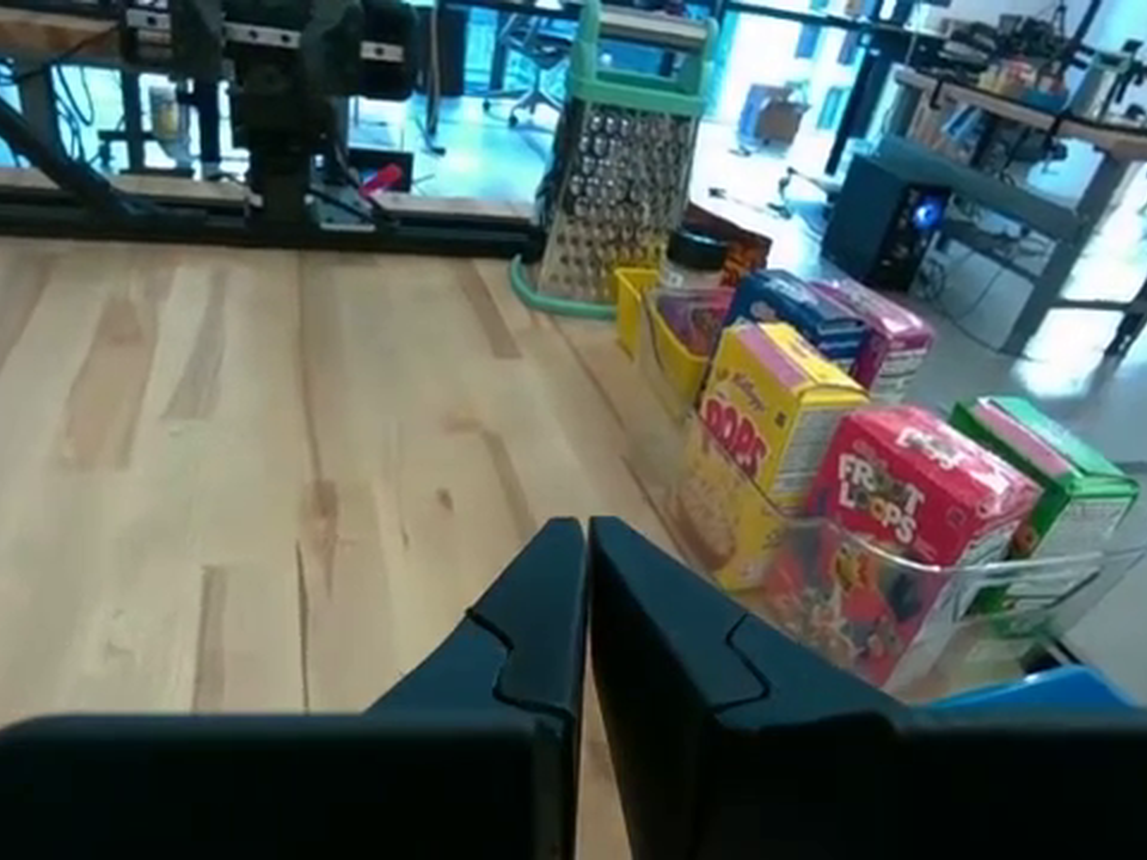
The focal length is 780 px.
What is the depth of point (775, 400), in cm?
36.6
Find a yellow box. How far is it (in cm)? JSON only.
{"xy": [777, 397], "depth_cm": 36.4}
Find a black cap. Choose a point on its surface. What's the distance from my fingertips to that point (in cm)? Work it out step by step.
Where the fingertips would meet: pixel (603, 561), depth ≈ 10.9 cm
Black cap: pixel (698, 252), depth ≈ 56.8 cm
Forward = object depth − fingertip depth = 56.8 − 10.9 = 45.9 cm
Right of the fingertips ≈ 11.4 cm
Down from the fingertips ≈ -14.7 cm
Distance = √(forward² + right² + down²) = √(45.9² + 11.4² + (-14.7)²) = 49.5 cm
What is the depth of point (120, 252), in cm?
65.7
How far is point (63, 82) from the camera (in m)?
1.538
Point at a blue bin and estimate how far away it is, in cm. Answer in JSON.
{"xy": [1064, 689], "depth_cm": 33.0}
